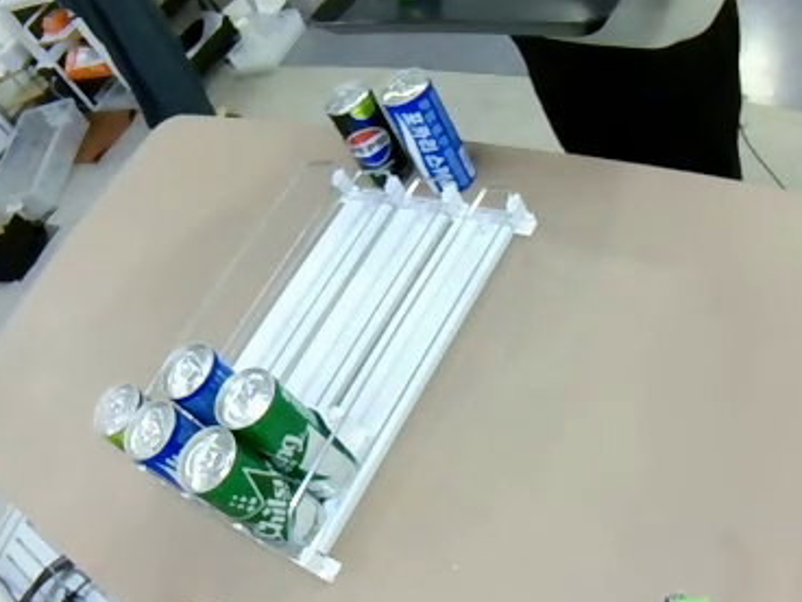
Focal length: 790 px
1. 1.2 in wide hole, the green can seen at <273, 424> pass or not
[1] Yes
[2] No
[2]
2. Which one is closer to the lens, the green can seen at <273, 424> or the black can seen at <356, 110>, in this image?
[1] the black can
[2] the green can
[2]
